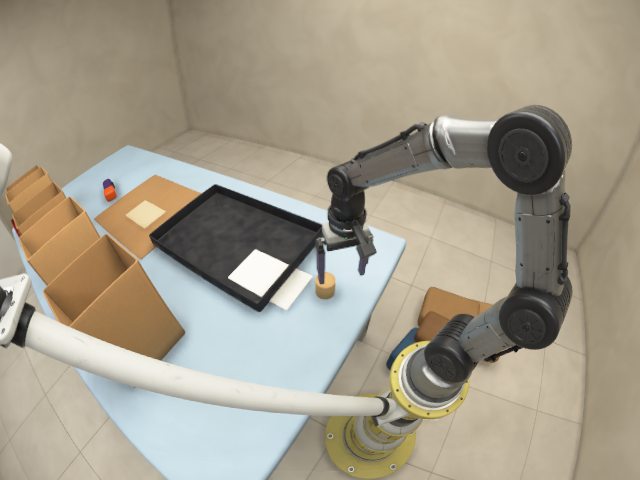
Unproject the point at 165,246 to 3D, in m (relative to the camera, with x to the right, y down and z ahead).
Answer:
(-0.515, 0.022, 0.890)

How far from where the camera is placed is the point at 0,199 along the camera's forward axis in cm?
163.0

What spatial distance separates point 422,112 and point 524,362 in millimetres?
1921

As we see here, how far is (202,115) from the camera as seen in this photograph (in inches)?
132.99

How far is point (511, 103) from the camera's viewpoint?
1648 millimetres

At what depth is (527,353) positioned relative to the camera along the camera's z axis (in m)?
1.376

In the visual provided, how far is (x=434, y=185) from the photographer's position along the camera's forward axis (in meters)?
2.434

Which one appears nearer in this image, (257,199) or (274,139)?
(257,199)

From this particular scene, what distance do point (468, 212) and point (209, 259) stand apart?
2.186 metres

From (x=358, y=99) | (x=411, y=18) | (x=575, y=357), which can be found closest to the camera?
(x=575, y=357)

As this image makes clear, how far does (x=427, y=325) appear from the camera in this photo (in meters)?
1.302

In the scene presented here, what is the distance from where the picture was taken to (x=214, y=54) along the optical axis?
2665mm

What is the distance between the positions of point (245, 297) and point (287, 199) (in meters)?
0.508

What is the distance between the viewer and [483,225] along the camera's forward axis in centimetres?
220.2

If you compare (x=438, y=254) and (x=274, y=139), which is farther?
(x=274, y=139)

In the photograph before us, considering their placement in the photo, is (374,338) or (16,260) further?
(16,260)

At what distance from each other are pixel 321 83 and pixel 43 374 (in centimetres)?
314.2

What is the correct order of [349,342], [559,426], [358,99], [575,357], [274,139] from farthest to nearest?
[274,139]
[358,99]
[575,357]
[559,426]
[349,342]

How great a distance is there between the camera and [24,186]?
816mm

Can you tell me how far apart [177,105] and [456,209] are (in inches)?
139.01

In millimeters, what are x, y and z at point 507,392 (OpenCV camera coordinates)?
(1019, 829, 1226)

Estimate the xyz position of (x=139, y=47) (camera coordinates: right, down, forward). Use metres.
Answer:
(-2.063, -2.200, 2.417)

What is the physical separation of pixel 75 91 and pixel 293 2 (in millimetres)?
2336
